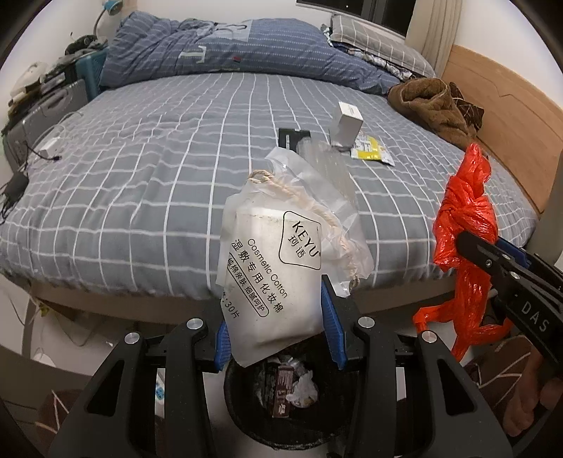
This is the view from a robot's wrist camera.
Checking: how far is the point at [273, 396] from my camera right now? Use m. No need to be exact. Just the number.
0.43
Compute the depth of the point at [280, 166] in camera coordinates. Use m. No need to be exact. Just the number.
0.12
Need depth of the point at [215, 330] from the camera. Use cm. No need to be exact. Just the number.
7
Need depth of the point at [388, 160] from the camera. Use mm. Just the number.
348
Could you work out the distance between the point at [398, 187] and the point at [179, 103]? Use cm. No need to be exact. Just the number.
55
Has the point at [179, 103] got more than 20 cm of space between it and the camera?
Yes.
